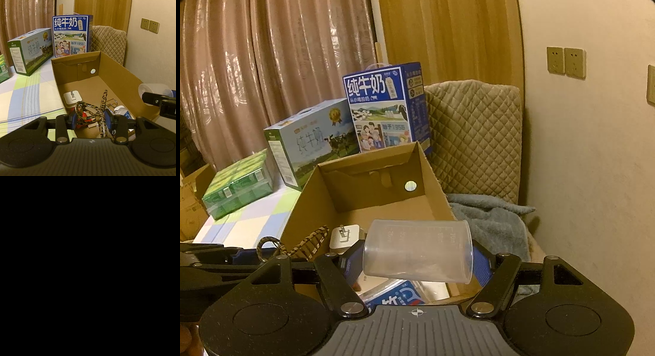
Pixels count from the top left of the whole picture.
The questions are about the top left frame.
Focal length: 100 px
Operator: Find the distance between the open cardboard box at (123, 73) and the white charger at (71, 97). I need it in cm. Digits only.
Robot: 18.6
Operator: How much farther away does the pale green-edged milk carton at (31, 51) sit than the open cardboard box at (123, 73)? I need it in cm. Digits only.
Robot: 11.6
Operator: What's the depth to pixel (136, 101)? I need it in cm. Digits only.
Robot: 28.7
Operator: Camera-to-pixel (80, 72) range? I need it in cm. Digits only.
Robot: 42.0
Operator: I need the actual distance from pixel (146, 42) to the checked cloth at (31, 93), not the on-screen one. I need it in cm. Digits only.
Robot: 82.4
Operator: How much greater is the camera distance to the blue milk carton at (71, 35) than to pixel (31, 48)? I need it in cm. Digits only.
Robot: 8.0
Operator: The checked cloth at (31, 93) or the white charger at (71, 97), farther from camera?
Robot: checked cloth
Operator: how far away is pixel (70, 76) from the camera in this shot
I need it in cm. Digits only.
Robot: 41.3
